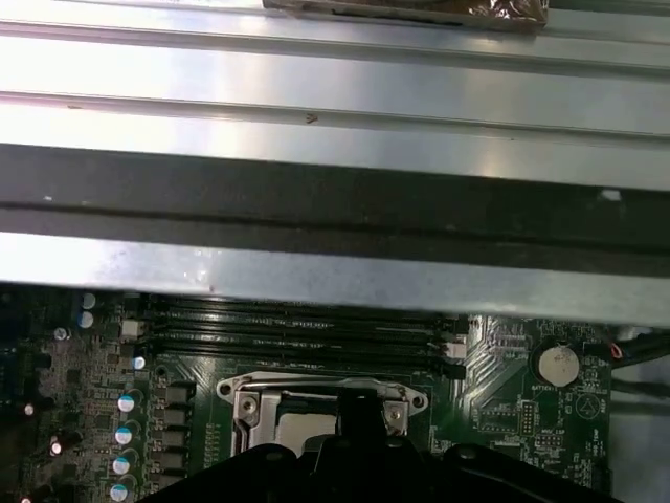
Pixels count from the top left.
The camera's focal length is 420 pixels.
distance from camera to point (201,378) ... 20.1 cm.
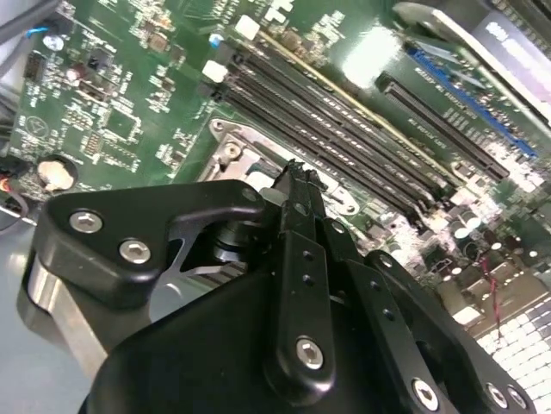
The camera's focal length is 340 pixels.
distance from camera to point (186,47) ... 16.4 cm.
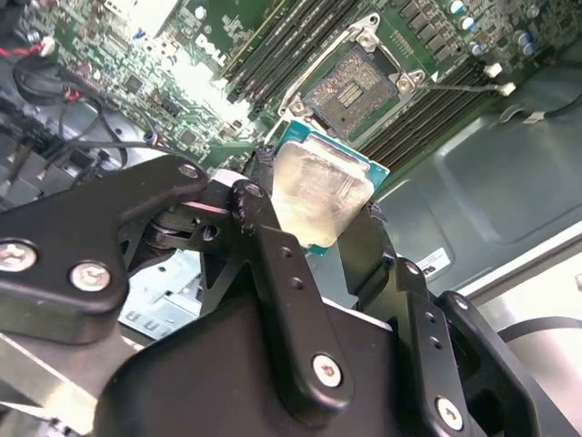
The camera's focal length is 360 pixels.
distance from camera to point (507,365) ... 9.2 cm.
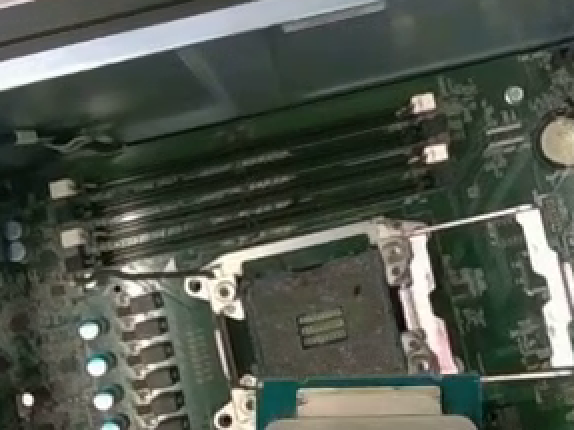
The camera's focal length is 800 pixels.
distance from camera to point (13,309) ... 33.4 cm.
